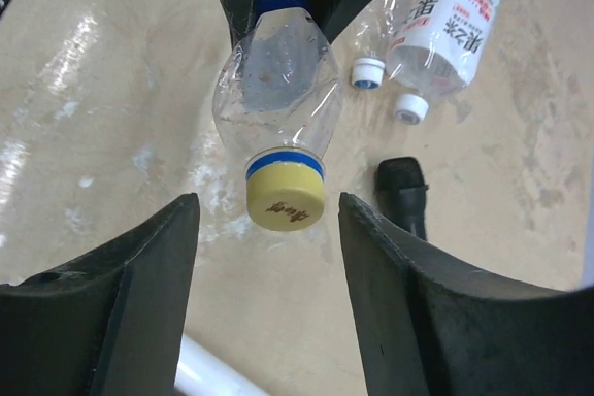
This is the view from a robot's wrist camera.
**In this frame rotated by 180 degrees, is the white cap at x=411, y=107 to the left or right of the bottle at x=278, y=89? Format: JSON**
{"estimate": "left"}

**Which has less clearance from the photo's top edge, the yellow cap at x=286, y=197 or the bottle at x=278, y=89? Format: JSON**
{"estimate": "the bottle"}

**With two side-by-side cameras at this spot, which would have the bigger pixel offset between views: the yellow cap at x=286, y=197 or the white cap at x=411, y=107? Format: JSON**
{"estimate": "the yellow cap"}

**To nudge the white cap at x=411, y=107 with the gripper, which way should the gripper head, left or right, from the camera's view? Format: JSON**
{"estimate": "right"}

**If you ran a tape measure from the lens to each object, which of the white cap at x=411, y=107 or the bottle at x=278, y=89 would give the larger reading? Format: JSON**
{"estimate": "the white cap"}

